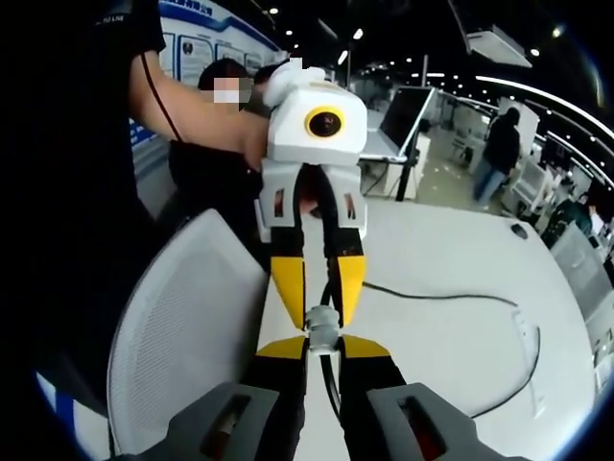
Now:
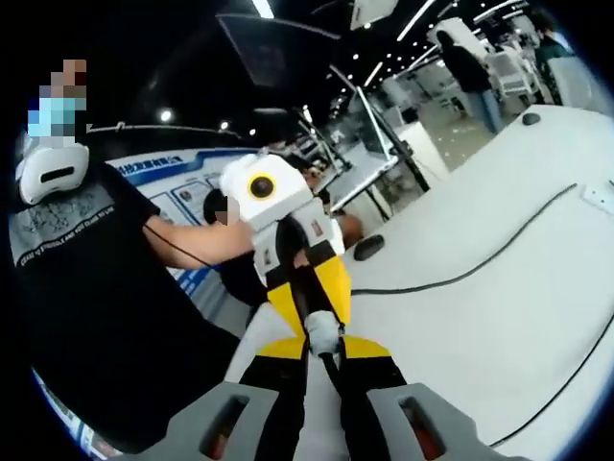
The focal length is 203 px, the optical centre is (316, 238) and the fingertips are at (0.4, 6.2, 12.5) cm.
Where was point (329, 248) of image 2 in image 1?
[357, 240]
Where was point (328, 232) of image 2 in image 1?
[360, 220]
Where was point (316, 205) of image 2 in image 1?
[355, 175]
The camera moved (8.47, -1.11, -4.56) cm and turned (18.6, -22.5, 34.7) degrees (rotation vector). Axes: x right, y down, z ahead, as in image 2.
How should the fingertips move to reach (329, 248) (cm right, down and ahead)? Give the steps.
Same point in image 1: (357, 240)
Lens distortion: small
Without the rotation = (357, 240) rotated by (-18.6, 22.5, -34.7) degrees = (465, 254)
Parallax in x = 465 - 329 = 136 px
Pixels from centre = 465 - 316 = 149 px
Depth = (focal length * move right - pixels from centre * move ahead) / parallax = (203 * 8.47 - 149 * (-4.56)) / 136 = (1719.41 - (-679.44)) / 136 = 2398.85 / 136 = 17.6 cm
Right of the camera = (x - centre x) * depth / focal length = (329 - 316) * 17.6 / 203 = 1.1 cm
Down from the camera = (y - centre y) * depth / focal length = (248 - 238) * 17.6 / 203 = 0.9 cm
Offset = (right, down, depth) - fingertips = (1.1, 0.9, 17.6) - (0.4, 6.2, 12.5) = (0.7, -5.3, 5.1) cm
Would the fingertips close on that exact spot? no
